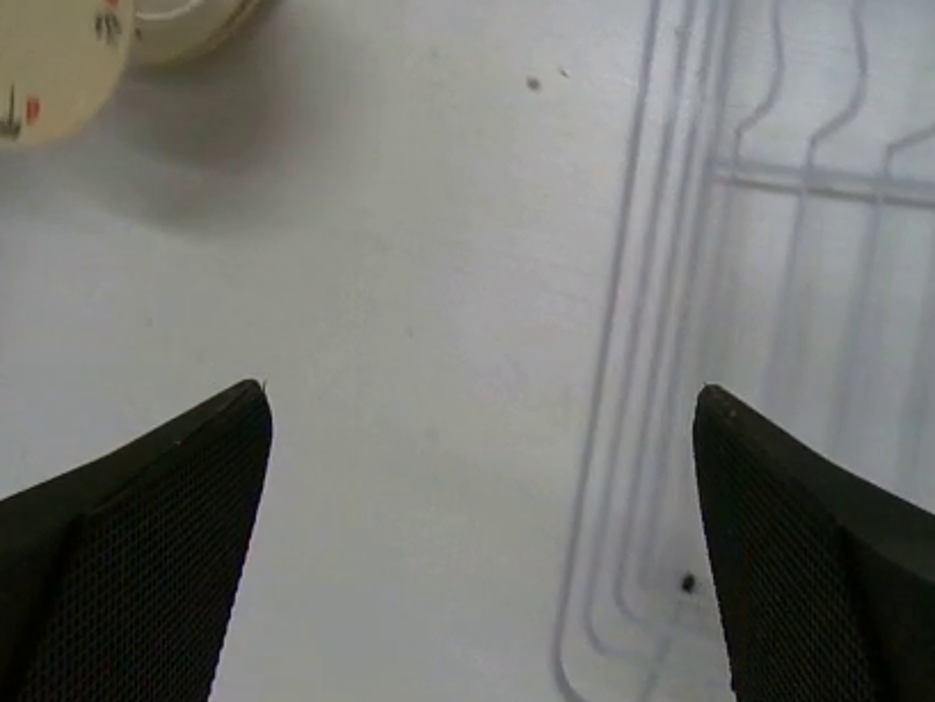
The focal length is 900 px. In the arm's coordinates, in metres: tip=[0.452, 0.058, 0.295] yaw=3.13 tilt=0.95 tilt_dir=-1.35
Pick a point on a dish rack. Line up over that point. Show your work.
Dish rack: at (931, 200)
Spot straight below the gripper: (693, 357)
Offset right in the image ≈ 0.102 m
Offset up in the image ≈ 0.069 m
Image right, in the arm's axes = (cos(yaw), sin(yaw)) = (cos(3.13), sin(3.13)) = (-1.000, 0.012)
Image up, in the arm's axes = (-sin(yaw), cos(yaw)) = (-0.012, -1.000)
Move = offset right × image right + offset up × image up = 0.102 × (-1.000, 0.012) + 0.069 × (-0.012, -1.000) = (-0.103, -0.068) m
Target = tip + move = (0.452, 0.058) + (-0.103, -0.068) = (0.349, -0.010) m
Distance to move = √((-0.103)² + (-0.068)²) = 0.123 m
Lined up to begin with (within 0.02 m)? 0.123 ≥ 0.02, so no
